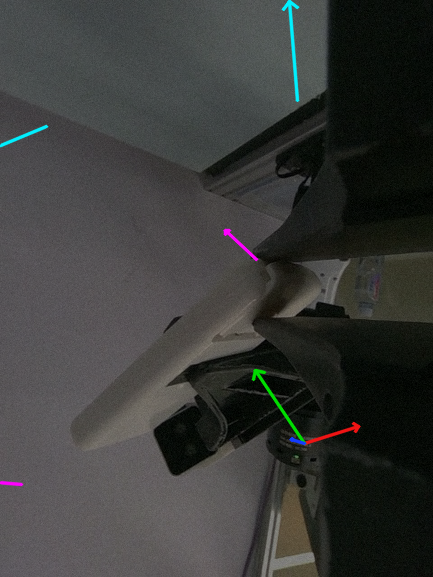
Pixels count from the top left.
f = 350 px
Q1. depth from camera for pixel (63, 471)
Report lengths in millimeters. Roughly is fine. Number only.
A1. 572

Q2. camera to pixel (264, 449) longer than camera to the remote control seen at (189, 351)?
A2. yes

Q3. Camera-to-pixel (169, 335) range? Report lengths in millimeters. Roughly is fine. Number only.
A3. 143

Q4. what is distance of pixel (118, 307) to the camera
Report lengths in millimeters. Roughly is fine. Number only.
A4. 620

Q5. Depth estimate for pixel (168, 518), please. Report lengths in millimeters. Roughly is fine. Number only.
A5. 666

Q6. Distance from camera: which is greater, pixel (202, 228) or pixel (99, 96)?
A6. pixel (202, 228)

